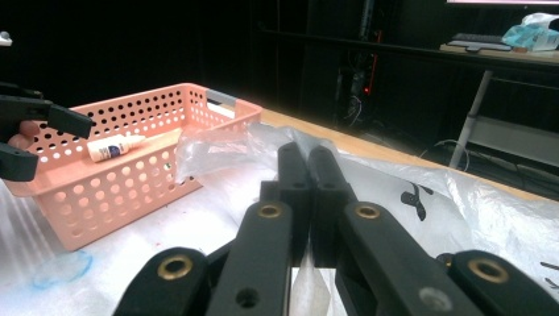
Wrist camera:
Please give distance of the surface at (x=208, y=203) from the surface at (x=477, y=30). [feet] Answer in a sentence.
It comes to 5.9 ft.
How far away from the viewer does the surface at (x=202, y=203) sit? [feet] Tell me briefly.
Maybe 1.2 ft.
farther from camera: the surface at (x=422, y=108) than the surface at (x=120, y=207)?
yes
How far into the scene is the surface at (x=402, y=26), counting from the camera? [feet] Answer in a sentence.
It's roughly 6.0 ft from the lens.
Compute the depth of the surface at (x=555, y=175) in camera coordinates. [feet] Answer in a sentence.
It's roughly 5.2 ft from the lens.
